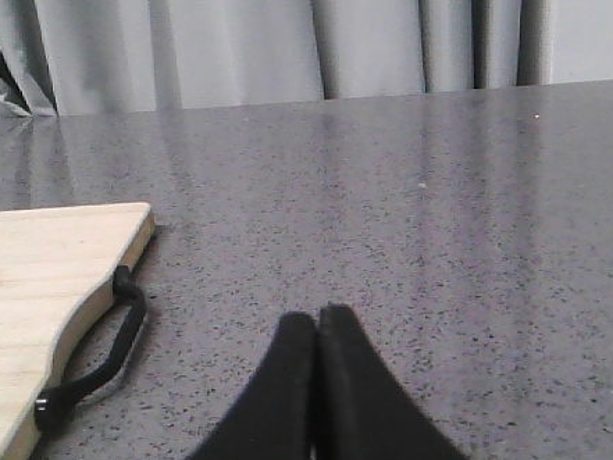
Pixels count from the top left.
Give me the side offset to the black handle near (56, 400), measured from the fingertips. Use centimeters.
Measured sideways from the fingers, the position of the black handle near (56, 400) is 9.9 centimeters to the left.
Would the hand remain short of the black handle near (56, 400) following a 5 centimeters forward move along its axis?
yes
